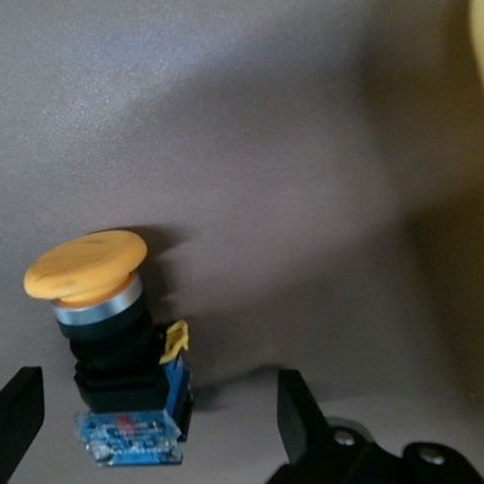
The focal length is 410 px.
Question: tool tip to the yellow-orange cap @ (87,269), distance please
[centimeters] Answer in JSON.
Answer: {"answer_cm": 6.8}

